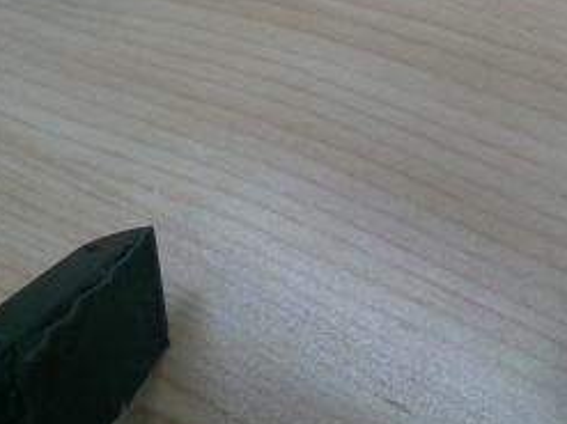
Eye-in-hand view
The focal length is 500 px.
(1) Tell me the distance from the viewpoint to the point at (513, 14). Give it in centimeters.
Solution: The range from the camera to the point at (513, 14) is 12.5 cm.
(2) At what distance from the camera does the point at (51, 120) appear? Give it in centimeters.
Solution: Measured from the camera, the point at (51, 120) is 12.6 cm away.
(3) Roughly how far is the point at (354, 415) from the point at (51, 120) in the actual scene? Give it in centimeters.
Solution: The estimated distance from the point at (51, 120) to the point at (354, 415) is 9.6 cm.
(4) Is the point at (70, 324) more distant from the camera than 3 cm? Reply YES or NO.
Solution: YES.
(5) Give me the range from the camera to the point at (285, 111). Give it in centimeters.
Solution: Seen from the camera, the point at (285, 111) lies at a depth of 11.9 cm.
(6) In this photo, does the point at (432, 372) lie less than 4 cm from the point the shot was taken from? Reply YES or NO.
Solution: NO.
